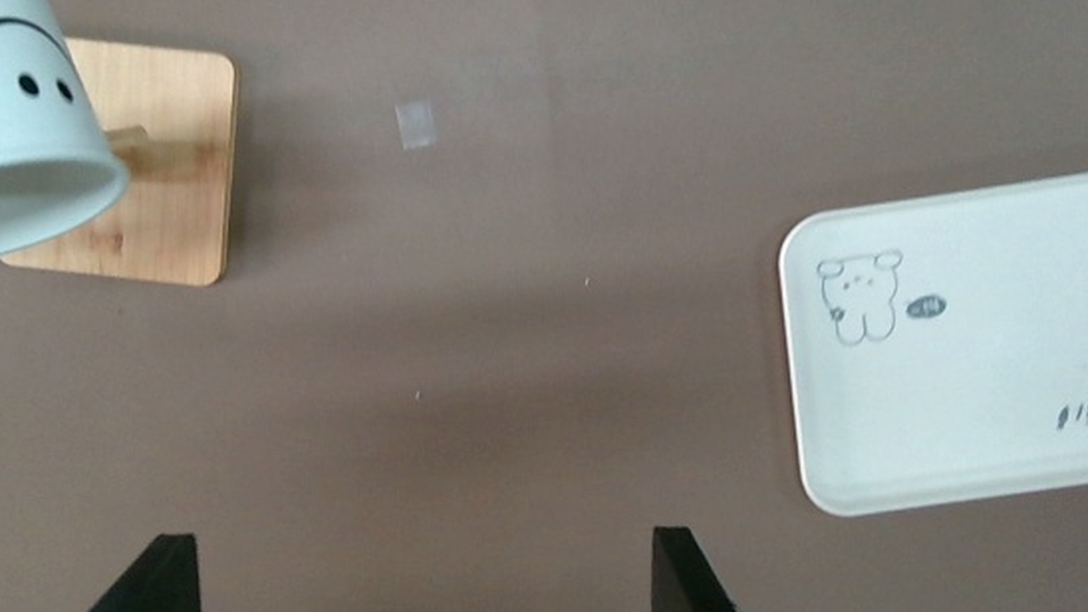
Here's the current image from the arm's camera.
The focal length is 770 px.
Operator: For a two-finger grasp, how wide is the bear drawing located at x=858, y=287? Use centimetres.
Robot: 5.0 centimetres
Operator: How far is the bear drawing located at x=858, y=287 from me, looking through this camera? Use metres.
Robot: 0.537 metres
